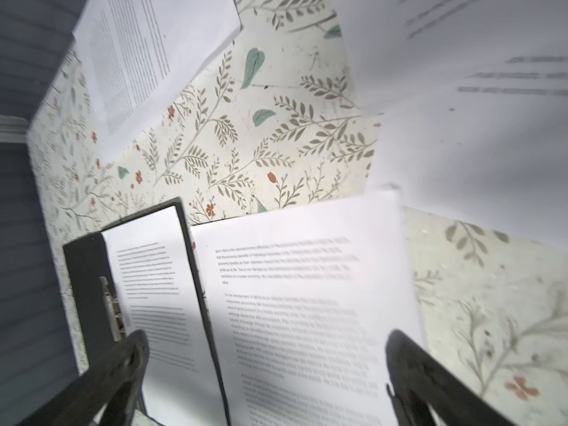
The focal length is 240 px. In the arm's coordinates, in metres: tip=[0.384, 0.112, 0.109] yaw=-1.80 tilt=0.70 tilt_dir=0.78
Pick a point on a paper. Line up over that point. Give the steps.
Paper: at (305, 272)
Going straight down, the gripper lands at: (344, 267)
Offset right in the picture ≈ -0.032 m
Offset up in the picture ≈ -0.011 m
Picture right, in the arm's axes = (cos(yaw), sin(yaw)) = (cos(-1.80), sin(-1.80)) = (-0.227, -0.974)
Picture up, in the arm's axes = (-sin(yaw), cos(yaw)) = (0.974, -0.227)
Move = offset right × picture right + offset up × picture up = -0.032 × (-0.227, -0.974) + (-0.011) × (0.974, -0.227) = (-0.003, 0.034) m
Goal = tip + move = (0.384, 0.112) + (-0.003, 0.034) = (0.381, 0.146) m
Distance to move = √((-0.003)² + 0.034²) = 0.034 m
Lined up before moving (within 0.02 m)? 0.034 ≥ 0.02, so no
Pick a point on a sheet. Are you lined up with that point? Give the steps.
Sheet: at (501, 154)
Going straight down, the gripper lands at: (344, 267)
Offset right in the picture ≈ 0.078 m
Offset up in the picture ≈ 0.072 m
Picture right, in the arm's axes = (cos(yaw), sin(yaw)) = (cos(-1.80), sin(-1.80)) = (-0.227, -0.974)
Picture up, in the arm's axes = (-sin(yaw), cos(yaw)) = (0.974, -0.227)
Move = offset right × picture right + offset up × picture up = 0.078 × (-0.227, -0.974) + 0.072 × (0.974, -0.227) = (0.052, -0.092) m
Goal = tip + move = (0.384, 0.112) + (0.052, -0.092) = (0.436, 0.020) m
Distance to move = √(0.052² + (-0.092)²) = 0.106 m
Lined up (within 0.02 m)? 0.106 ≥ 0.02, so no
